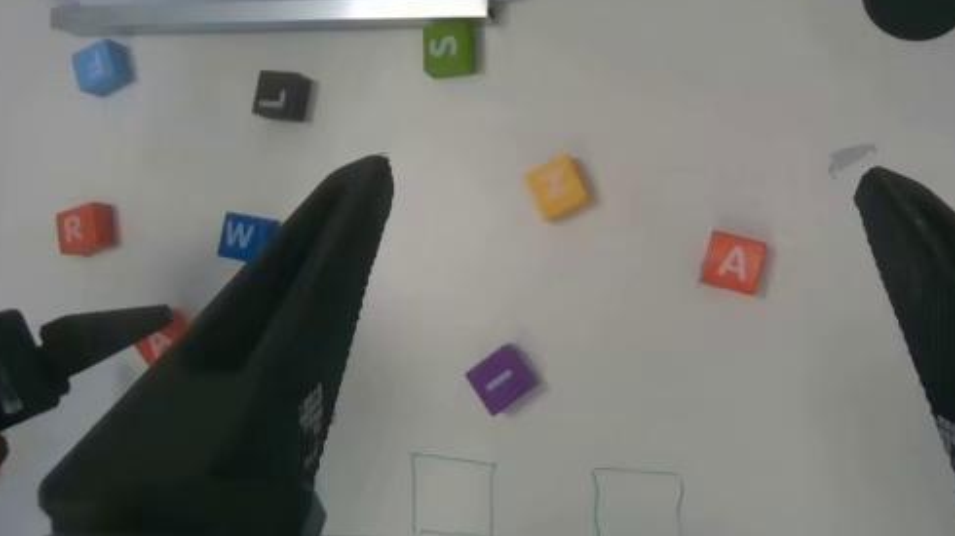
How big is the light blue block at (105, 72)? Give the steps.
Actual size ≈ 3.7 cm
Opposite edges: (95, 41), (112, 93)
Size in pixels = √((112 - 95)² + (93 - 41)²) = 55 px
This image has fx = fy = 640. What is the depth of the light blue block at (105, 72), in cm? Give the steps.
Distance from the camera = focal length × actual size / size in pixels = 640 × 3.7 / 55 = 43.1 cm
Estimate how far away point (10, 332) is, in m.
0.28
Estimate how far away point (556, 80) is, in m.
0.39
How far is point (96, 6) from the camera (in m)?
0.44
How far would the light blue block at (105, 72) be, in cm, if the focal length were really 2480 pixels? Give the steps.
Distance from the camera = focal length × actual size / size in pixels = 2480 × 3.7 / 55 = 166.8 cm
